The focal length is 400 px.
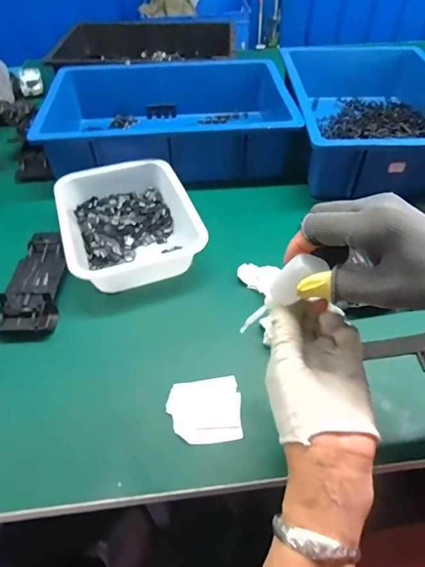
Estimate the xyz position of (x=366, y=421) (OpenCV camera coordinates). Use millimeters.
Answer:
(116, 104, 300)

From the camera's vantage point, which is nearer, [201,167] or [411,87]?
[201,167]

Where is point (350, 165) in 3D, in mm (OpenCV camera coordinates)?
(219, -187, 631)

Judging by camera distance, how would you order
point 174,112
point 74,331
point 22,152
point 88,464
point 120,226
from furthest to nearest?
point 174,112 > point 22,152 > point 120,226 > point 74,331 > point 88,464

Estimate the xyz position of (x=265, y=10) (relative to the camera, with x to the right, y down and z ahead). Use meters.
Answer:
(0.306, -1.584, 2.309)

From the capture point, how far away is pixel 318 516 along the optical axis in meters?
0.28

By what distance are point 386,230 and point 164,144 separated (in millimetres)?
479

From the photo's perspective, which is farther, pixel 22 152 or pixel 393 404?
pixel 22 152

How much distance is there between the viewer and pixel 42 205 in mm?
673

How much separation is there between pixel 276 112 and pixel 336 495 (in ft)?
2.66

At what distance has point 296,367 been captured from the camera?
1.044ft

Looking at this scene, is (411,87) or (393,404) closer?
(393,404)

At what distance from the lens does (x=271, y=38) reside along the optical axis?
232.6 centimetres

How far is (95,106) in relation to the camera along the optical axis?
2.863ft

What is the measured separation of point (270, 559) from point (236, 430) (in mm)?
133

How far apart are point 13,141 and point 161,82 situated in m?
0.33

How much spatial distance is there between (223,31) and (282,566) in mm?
1165

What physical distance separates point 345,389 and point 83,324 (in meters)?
0.35

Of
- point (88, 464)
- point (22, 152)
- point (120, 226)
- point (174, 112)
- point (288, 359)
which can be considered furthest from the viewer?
point (174, 112)

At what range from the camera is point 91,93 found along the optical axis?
854mm

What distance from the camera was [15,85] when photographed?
3.114ft

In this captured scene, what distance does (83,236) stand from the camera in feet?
2.00

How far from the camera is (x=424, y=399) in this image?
0.43 m
